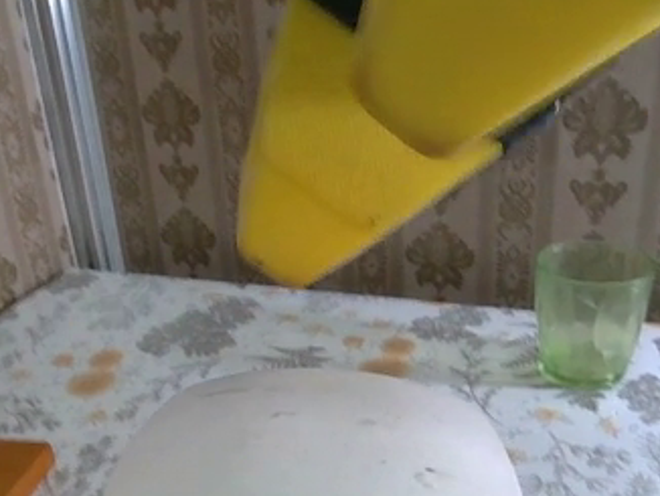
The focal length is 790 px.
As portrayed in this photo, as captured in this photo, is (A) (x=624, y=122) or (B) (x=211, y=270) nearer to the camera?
(A) (x=624, y=122)

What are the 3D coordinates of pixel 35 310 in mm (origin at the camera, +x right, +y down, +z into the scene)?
(-294, 62, 773)

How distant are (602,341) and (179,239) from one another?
490 millimetres

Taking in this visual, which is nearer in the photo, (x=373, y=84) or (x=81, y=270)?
(x=373, y=84)

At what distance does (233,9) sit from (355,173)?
0.65 metres

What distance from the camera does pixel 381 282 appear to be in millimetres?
816

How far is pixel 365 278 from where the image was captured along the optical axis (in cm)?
82.0

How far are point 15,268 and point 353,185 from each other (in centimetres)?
73.5

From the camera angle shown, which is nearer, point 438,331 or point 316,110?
point 316,110

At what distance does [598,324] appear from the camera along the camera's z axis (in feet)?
1.84

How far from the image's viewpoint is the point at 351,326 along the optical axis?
2.296ft

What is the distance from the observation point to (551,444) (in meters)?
0.52

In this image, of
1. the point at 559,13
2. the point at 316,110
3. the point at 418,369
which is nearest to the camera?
the point at 559,13

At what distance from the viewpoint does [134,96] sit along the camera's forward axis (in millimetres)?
841

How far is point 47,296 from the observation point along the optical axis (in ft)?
2.64

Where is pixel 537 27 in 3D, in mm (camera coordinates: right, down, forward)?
(21, -22, 82)

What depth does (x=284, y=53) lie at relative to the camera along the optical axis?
0.533ft

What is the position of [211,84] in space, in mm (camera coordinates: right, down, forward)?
(-119, -162, 805)

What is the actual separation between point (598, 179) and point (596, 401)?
0.22 metres

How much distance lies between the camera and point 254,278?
869 millimetres

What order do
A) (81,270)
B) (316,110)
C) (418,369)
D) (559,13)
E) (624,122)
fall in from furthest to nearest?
(81,270), (624,122), (418,369), (316,110), (559,13)

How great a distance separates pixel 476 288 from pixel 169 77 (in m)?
0.38

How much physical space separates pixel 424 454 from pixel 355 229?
0.09 meters
